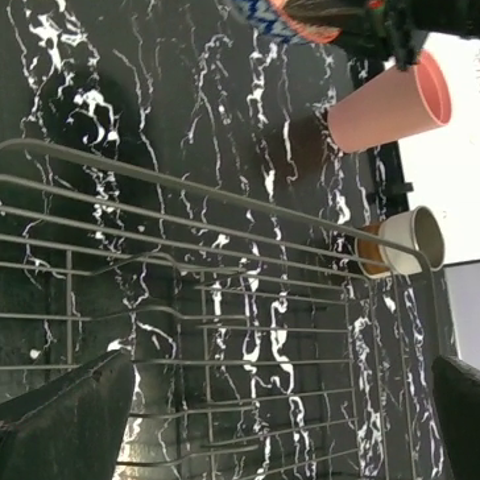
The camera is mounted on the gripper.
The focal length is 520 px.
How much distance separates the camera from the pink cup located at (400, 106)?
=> ~55.3 cm.
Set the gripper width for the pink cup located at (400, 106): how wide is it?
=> ~7.3 cm.
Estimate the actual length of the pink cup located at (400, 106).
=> ~14.6 cm.
